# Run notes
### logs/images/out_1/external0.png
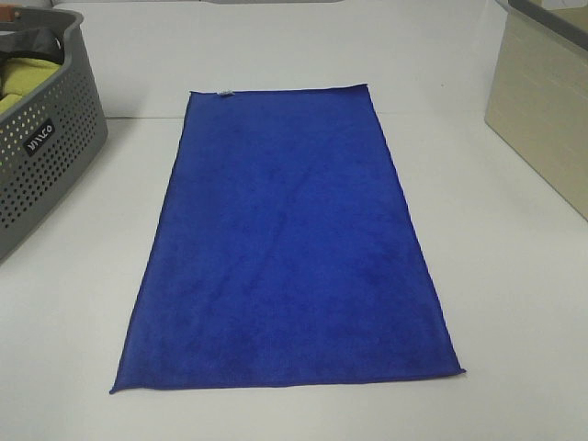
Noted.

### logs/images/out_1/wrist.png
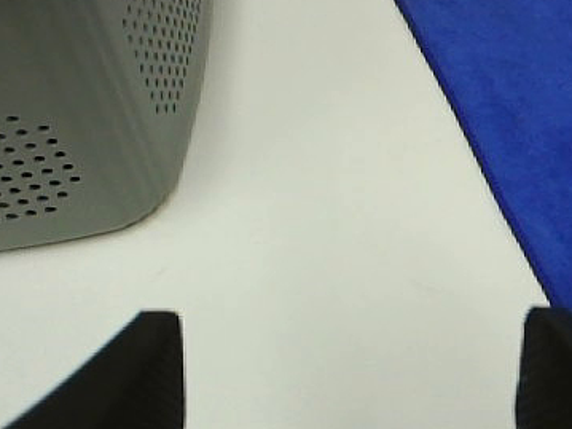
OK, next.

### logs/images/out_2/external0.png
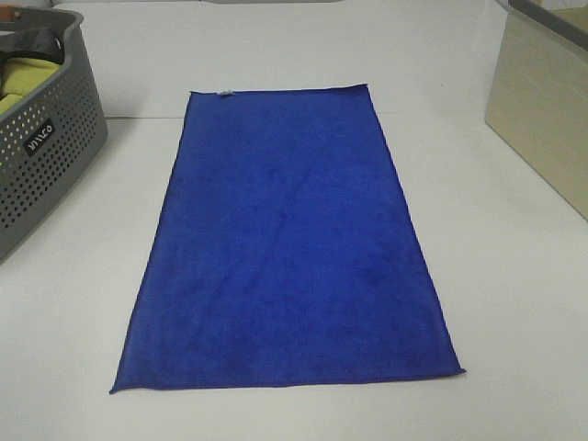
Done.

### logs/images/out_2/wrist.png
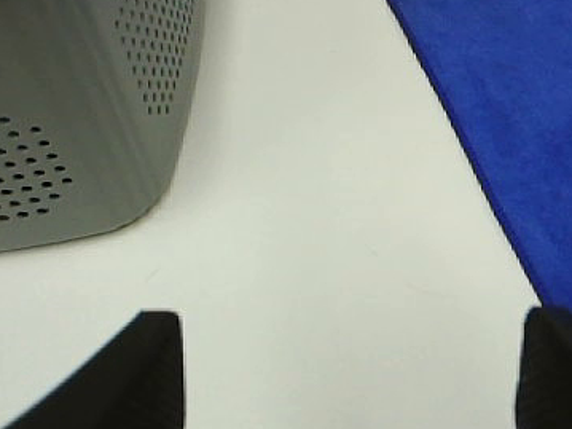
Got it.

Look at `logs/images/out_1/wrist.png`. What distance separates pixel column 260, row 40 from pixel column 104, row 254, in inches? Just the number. 7.5
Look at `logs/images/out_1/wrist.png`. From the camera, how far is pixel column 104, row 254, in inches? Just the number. 18.2
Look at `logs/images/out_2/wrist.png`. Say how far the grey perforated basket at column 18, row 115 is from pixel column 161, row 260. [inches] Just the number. 4.7
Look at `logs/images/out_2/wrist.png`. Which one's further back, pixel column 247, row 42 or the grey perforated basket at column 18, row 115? pixel column 247, row 42
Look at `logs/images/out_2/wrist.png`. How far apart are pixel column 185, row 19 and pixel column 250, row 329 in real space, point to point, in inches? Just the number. 8.3
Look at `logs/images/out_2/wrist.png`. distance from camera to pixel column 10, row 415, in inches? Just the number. 16.1
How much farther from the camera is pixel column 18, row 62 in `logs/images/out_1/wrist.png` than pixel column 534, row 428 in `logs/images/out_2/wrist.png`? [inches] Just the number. 9.2
